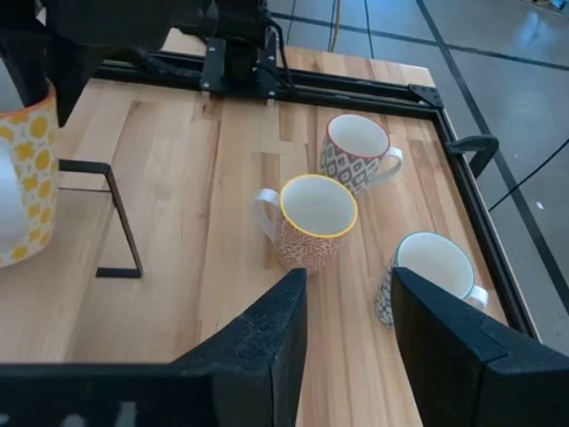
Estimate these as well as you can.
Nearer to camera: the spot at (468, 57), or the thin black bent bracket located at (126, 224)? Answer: It looks like the thin black bent bracket located at (126, 224) is nearer.
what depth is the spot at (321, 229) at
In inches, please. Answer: The depth is 17.3 inches.
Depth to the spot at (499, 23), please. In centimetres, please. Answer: 337.7 centimetres or so.
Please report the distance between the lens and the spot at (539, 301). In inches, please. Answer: I'd say 61.2 inches.
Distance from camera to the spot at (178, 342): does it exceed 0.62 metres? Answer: no
